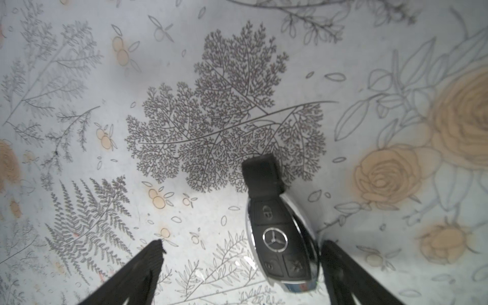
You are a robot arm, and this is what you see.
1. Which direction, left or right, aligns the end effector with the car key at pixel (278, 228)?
Right
